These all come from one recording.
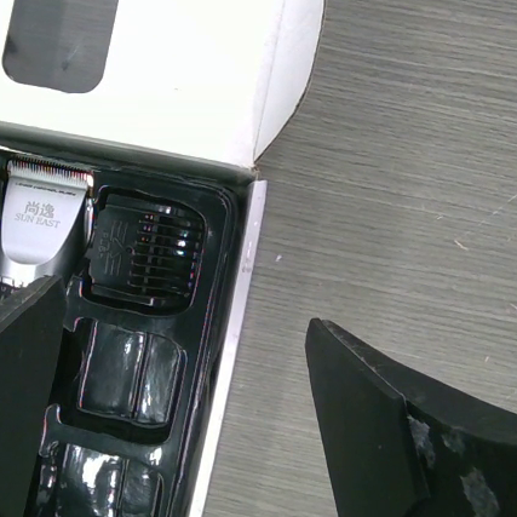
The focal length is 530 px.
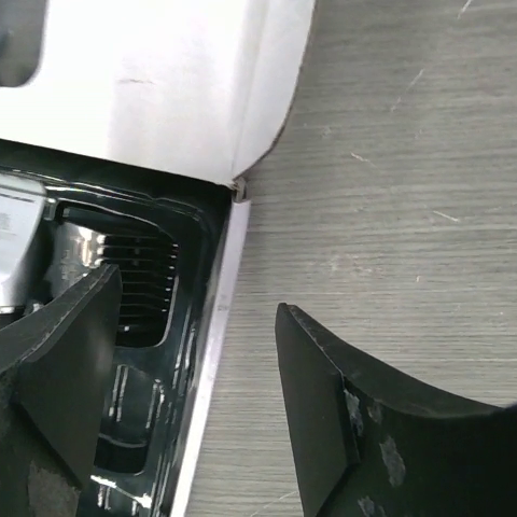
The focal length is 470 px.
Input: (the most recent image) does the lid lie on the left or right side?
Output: left
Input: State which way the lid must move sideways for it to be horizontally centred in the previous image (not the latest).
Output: right
